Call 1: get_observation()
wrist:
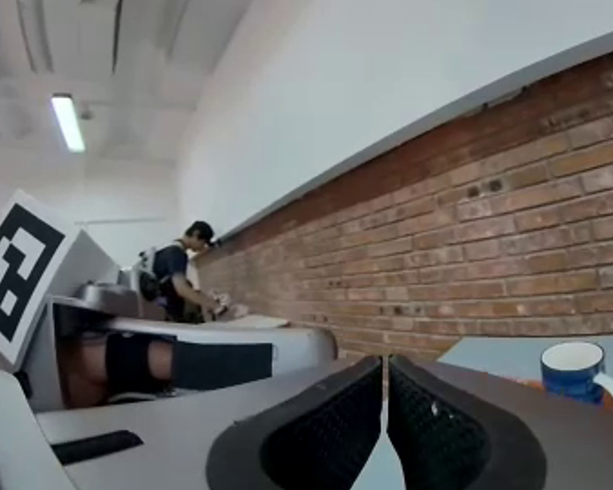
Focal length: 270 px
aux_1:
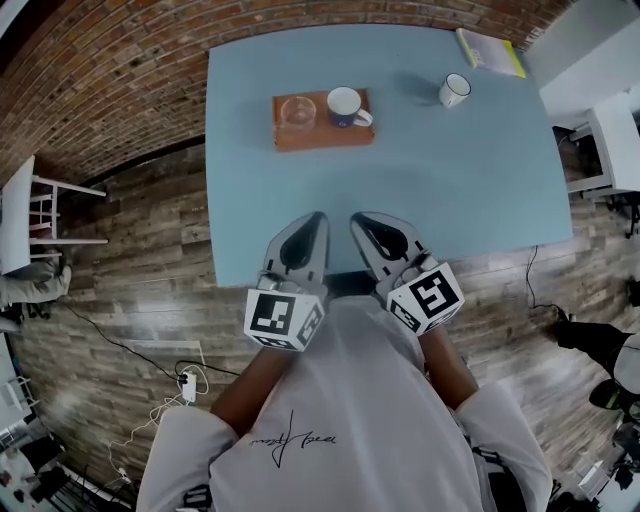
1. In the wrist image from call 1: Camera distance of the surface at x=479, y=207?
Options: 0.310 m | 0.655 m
0.655 m
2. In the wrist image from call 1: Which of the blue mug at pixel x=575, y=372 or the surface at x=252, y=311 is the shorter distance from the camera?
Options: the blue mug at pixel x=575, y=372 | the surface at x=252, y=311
the blue mug at pixel x=575, y=372
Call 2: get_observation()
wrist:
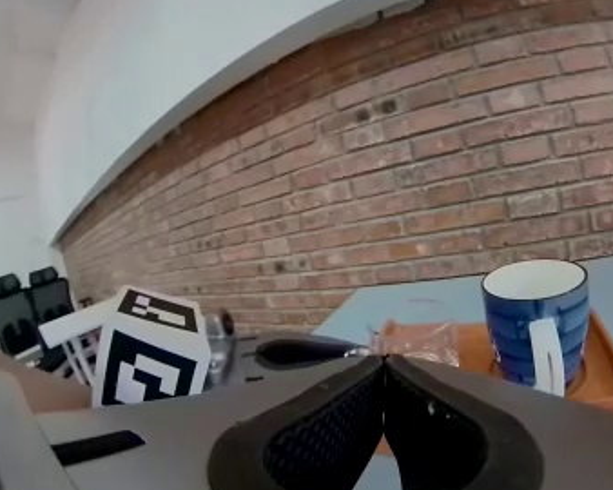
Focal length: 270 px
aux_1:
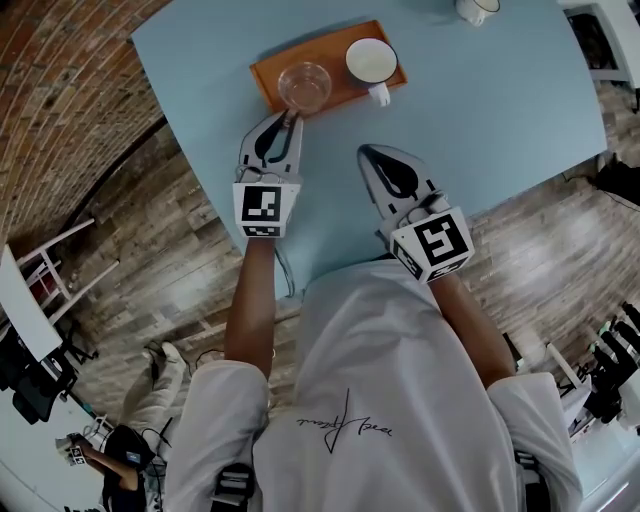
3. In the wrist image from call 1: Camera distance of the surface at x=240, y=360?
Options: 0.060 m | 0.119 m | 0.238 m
0.119 m
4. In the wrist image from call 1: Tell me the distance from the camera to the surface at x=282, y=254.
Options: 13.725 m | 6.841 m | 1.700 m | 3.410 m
1.700 m
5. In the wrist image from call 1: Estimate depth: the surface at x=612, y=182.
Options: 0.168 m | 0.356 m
0.356 m
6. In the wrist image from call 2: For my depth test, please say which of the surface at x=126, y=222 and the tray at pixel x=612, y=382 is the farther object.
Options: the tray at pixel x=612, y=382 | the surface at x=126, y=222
the surface at x=126, y=222
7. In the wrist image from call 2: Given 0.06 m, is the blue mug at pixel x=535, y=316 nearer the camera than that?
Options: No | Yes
No
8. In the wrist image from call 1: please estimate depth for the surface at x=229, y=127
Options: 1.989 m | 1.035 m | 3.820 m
1.989 m
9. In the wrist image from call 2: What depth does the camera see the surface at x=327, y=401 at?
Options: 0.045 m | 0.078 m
0.078 m
